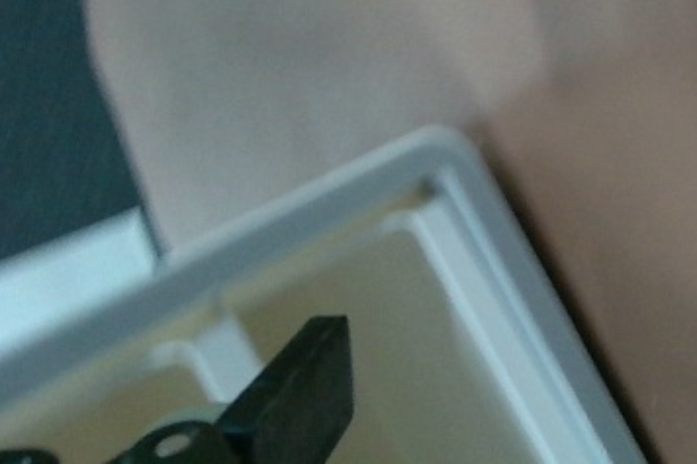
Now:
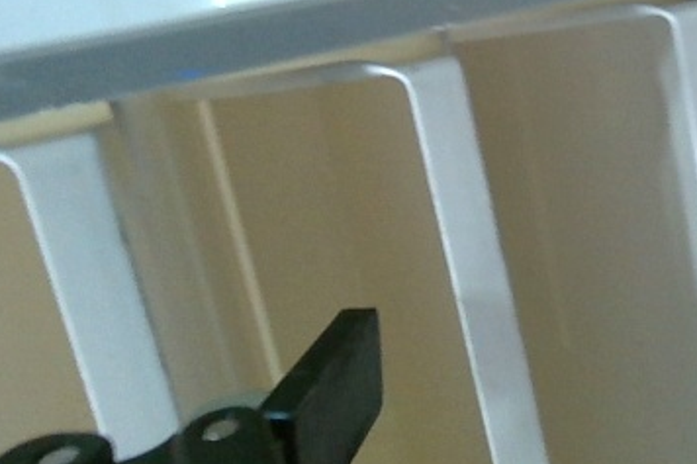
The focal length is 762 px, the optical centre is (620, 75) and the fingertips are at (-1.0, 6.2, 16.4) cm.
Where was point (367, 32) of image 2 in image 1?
[146, 318]
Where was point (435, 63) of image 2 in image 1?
[218, 327]
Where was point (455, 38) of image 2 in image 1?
[233, 297]
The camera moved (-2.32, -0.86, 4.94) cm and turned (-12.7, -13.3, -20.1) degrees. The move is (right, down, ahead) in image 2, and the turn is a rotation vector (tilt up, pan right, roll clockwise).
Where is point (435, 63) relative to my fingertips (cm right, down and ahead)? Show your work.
In image 1: (218, 327)
Lens distortion: small, but the shift is too small to rely on once the turn is undone
Estimated depth ≈ 15.9 cm
Right of the camera = (x - centre x) * depth / focal length = (435 - 620) * 15.9 / 762 = -3.9 cm
Down from the camera = (y - centre y) * depth / focal length = (63 - 75) * 15.9 / 762 = -0.3 cm
Offset = (right, down, depth) - fingertips = (-3.9, -0.3, 15.9) - (-1.0, 6.2, 16.4) = (-2.9, -6.5, -0.5) cm
Between the fingers? no
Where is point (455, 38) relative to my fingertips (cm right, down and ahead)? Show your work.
In image 1: (233, 297)
Lens distortion: too large to triangulate
Estimated depth ≈ 16.4 cm
Right of the camera = (x - centre x) * depth / focal length = (455 - 620) * 16.4 / 762 = -3.6 cm
Down from the camera = (y - centre y) * depth / focal length = (38 - 75) * 16.4 / 762 = -0.8 cm
Offset = (right, down, depth) - fingertips = (-3.6, -0.8, 16.4) - (-1.0, 6.2, 16.4) = (-2.6, -7.0, 0.0) cm
Between the fingers? no
